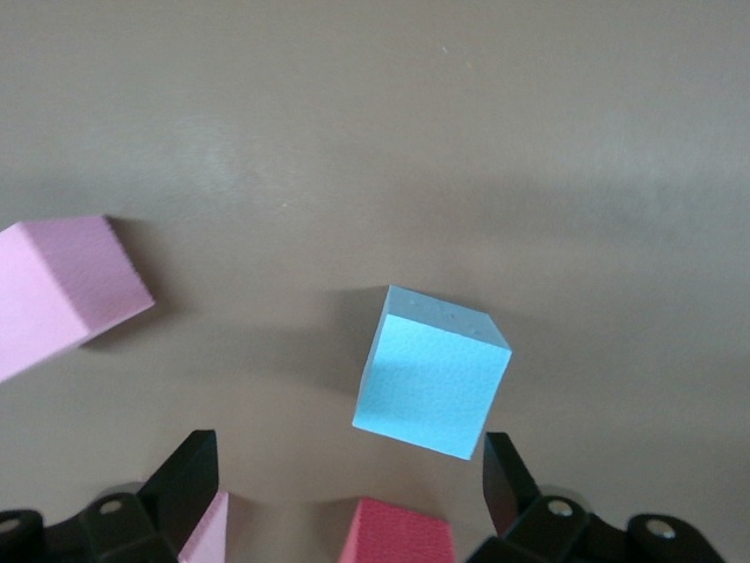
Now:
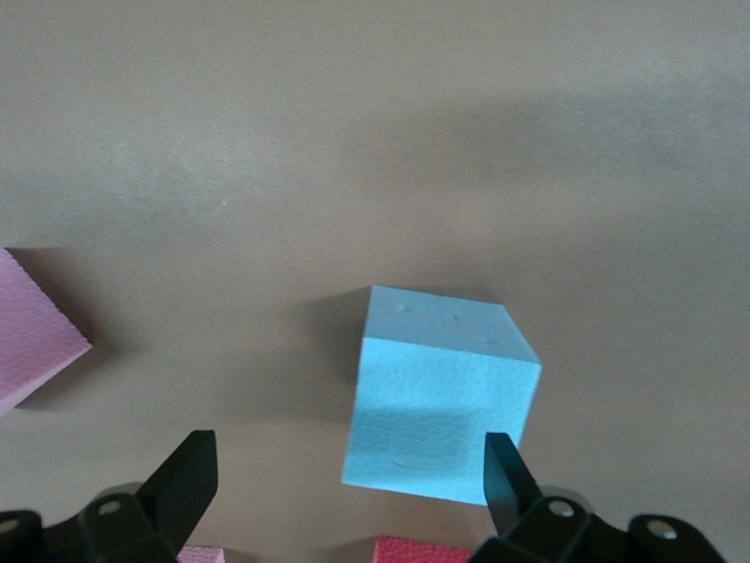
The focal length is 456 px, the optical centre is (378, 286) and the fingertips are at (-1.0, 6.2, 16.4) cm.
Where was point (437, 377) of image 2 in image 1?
[435, 351]
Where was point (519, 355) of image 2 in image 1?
[497, 343]
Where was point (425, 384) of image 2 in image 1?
[426, 355]
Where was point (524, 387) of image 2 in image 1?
[497, 367]
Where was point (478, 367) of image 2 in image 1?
[466, 347]
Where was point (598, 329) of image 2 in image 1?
[559, 343]
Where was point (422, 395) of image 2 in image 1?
[422, 363]
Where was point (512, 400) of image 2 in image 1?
[488, 375]
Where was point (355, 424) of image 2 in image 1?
[370, 379]
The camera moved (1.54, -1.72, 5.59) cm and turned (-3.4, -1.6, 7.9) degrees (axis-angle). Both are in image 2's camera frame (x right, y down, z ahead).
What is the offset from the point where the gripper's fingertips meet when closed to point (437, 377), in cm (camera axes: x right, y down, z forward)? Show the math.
Same point in image 1: (435, 351)
Lens distortion: small
Without the rotation = (435, 351) rotated by (3.4, 1.6, -7.9) degrees = (454, 315)
Parallax in y = 315 - 377 = -62 px
Pixels from centre = 315 - 286 = 29 px
Depth = (focal length × move down - pixels from centre × move ahead) / parallax = (456 × (-1.72) - 29 × 5.59) / (-62) = (-784.32 - 162.11) / (-62) = -946.43 / (-62) = 15.3 cm
Right of the camera = (x - centre x) × depth / focal length = (437 - 378) × 15.3 / 456 = 2.0 cm
Down from the camera = (y - centre y) × depth / focal length = (377 - 286) × 15.3 / 456 = 3.1 cm
From the fingertips = (right, down, depth) - fingertips = (2.0, 3.1, 15.3) - (-1.0, 6.2, 16.4) = (3.0, -3.1, -1.1) cm
Between the fingers? no
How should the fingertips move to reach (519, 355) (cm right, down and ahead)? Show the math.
Same point in image 1: (497, 343)
Lens distortion: small
Without the rotation = (497, 343) rotated by (3.4, 1.6, -7.9) degrees = (515, 298)
Parallax in y = 298 - 355 = -57 px
Pixels from centre = 298 - 286 = 12 px
Depth = (focal length × move down - pixels from centre × move ahead) / parallax = (456 × (-1.72) - 12 × 5.59) / (-57) = (-784.32 - 67.08) / (-57) = -851.4 / (-57) = 14.9 cm
Right of the camera = (x - centre x) × depth / focal length = (519 - 378) × 14.9 / 456 = 4.6 cm
Down from the camera = (y - centre y) × depth / focal length = (355 - 286) × 14.9 / 456 = 2.3 cm
From the fingertips = (right, down, depth) - fingertips = (4.6, 2.3, 14.9) - (-1.0, 6.2, 16.4) = (5.6, -3.9, -1.5) cm
Between the fingers? no
